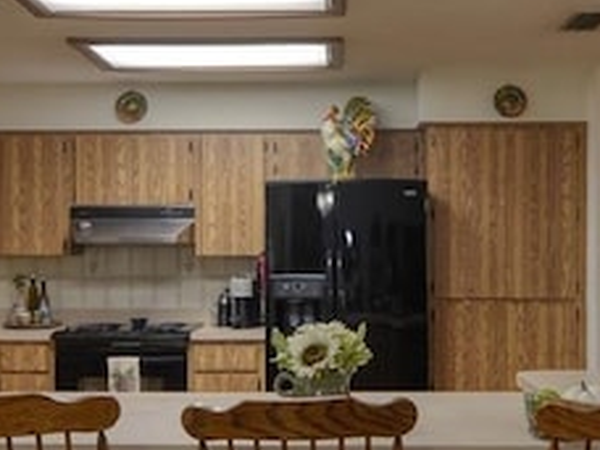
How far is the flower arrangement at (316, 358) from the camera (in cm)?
248.0
